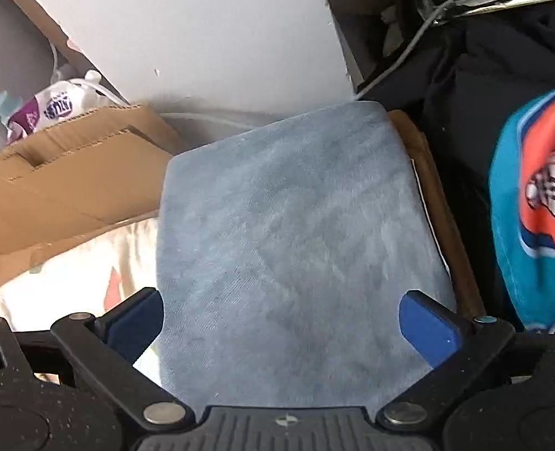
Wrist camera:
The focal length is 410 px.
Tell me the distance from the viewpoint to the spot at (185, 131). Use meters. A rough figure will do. Looks like 0.45 m.
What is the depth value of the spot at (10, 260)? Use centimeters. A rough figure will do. Roughly 71 cm.
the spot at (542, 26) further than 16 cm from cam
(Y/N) Y
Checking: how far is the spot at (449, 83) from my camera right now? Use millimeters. Roughly 398 mm.
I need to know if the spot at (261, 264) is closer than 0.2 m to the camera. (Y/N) N
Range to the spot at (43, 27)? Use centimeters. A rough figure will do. It's 61 cm away.
